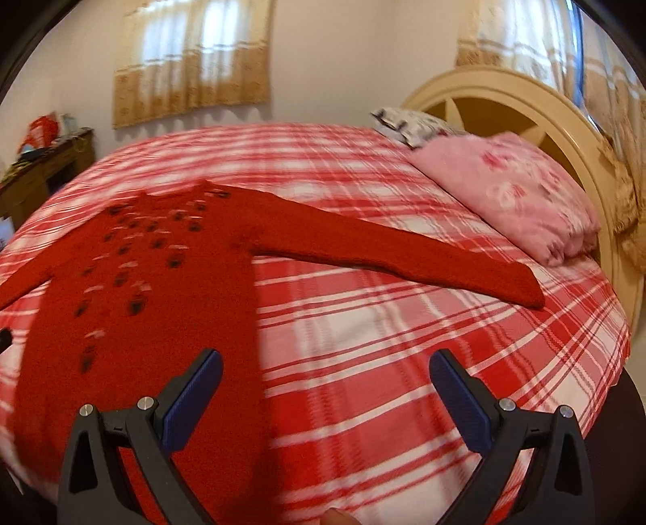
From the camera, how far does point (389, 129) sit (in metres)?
1.027

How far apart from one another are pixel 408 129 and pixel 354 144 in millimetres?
296

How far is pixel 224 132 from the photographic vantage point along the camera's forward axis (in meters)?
0.936

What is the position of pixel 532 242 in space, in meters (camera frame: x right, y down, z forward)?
(0.376, -0.065, 0.332)

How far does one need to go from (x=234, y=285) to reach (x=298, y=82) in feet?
7.112

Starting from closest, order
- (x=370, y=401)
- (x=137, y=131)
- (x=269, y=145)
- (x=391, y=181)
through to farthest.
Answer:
(x=370, y=401), (x=391, y=181), (x=269, y=145), (x=137, y=131)

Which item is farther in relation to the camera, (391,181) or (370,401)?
(391,181)

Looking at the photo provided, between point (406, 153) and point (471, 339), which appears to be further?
point (406, 153)

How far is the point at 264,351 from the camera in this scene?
19.0 centimetres

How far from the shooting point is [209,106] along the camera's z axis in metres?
1.581

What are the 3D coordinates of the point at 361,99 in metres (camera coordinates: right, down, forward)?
(0.323, -1.615, 1.806)

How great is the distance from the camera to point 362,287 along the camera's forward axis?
25.1cm

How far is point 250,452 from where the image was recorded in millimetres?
127

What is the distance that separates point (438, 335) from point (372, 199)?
1.031 feet

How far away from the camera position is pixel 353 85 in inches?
67.15

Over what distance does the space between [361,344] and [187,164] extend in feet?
2.159

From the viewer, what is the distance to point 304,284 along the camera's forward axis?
25.3 centimetres

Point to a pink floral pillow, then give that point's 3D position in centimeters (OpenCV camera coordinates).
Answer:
(509, 193), at (39.3, -18.1, 39.9)
